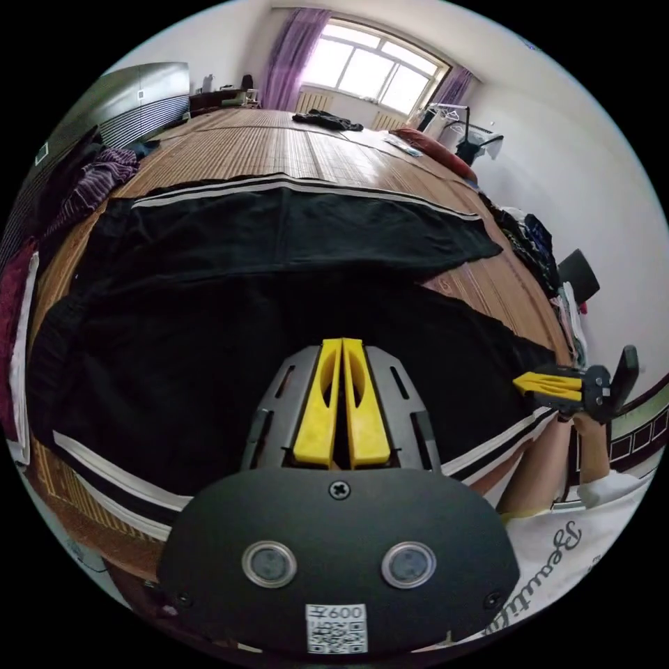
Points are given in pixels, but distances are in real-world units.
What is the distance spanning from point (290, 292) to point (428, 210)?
66.7 cm

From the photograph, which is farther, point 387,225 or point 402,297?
point 387,225

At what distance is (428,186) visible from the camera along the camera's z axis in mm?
858

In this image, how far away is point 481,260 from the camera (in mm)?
638

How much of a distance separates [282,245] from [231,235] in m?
0.10

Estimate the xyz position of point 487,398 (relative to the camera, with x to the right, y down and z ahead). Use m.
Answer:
(0.325, 0.123, 0.339)

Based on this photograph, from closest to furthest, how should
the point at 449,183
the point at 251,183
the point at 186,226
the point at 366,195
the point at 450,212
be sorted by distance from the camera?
the point at 186,226 → the point at 251,183 → the point at 366,195 → the point at 450,212 → the point at 449,183

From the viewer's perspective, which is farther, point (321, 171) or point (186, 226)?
point (321, 171)

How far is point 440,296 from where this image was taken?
39.8 cm

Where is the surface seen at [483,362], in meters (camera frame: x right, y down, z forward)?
(0.337, 0.046, 0.374)

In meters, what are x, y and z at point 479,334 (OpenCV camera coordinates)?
(0.343, -0.016, 0.398)

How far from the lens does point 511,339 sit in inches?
17.01

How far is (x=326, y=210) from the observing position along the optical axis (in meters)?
0.41

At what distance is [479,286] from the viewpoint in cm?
53.4

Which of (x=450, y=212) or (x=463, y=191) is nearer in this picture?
(x=450, y=212)

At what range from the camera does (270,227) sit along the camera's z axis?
33.5cm

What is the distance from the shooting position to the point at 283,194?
387 millimetres

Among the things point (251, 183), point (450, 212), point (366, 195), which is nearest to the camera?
point (251, 183)

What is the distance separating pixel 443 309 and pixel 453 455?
0.931ft

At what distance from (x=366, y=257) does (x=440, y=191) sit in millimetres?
1091

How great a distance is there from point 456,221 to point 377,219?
0.53m

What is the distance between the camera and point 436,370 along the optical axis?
31.7 cm

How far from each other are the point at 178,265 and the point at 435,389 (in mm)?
463
